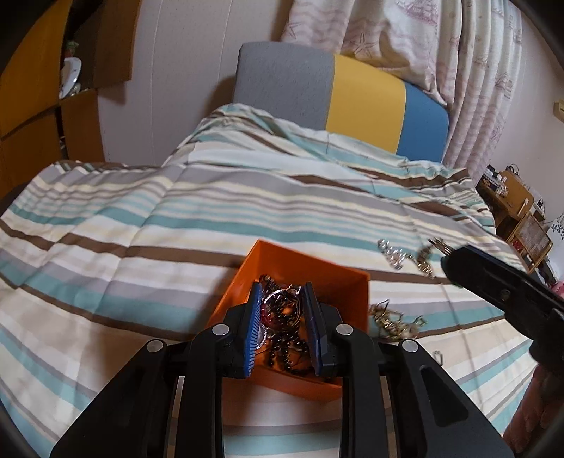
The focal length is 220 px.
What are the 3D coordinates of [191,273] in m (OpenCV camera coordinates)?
(-0.090, 0.037, 0.201)

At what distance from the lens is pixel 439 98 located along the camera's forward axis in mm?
780

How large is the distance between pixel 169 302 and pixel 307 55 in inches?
37.11

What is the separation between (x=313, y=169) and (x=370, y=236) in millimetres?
224

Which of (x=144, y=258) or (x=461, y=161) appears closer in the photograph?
(x=144, y=258)

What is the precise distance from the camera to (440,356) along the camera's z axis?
17.3 cm

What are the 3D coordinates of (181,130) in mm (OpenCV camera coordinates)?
(-576, -607, 1045)

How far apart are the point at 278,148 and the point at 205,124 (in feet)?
0.736

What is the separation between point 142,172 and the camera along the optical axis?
0.325m

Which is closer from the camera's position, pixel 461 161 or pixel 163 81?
pixel 163 81

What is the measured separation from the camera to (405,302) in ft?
0.755

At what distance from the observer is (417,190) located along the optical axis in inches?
32.64

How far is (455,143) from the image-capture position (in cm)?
92.1

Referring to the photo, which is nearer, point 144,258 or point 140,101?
point 144,258

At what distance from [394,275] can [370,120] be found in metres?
0.802

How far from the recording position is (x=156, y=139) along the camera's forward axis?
105.7cm

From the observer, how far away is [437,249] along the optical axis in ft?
1.071

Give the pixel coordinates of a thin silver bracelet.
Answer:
(292,291)

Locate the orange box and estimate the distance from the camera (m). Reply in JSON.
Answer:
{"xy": [310, 271], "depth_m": 0.187}
